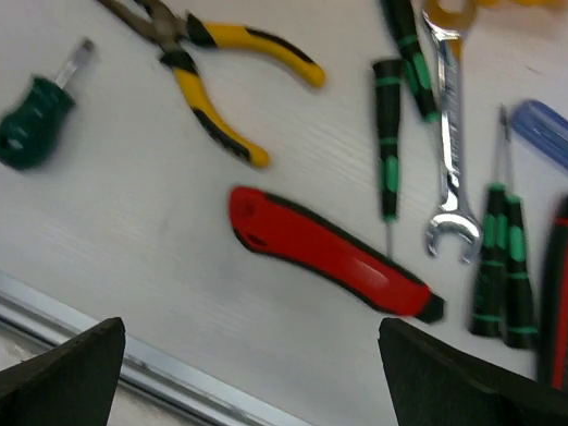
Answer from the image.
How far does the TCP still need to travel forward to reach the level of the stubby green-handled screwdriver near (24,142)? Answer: Looks like 5.9 in.
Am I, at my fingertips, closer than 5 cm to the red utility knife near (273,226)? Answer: No
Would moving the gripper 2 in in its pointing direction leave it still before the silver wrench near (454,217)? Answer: Yes
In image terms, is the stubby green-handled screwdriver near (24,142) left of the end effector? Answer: Yes
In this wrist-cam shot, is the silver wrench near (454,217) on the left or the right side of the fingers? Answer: Easy: right.
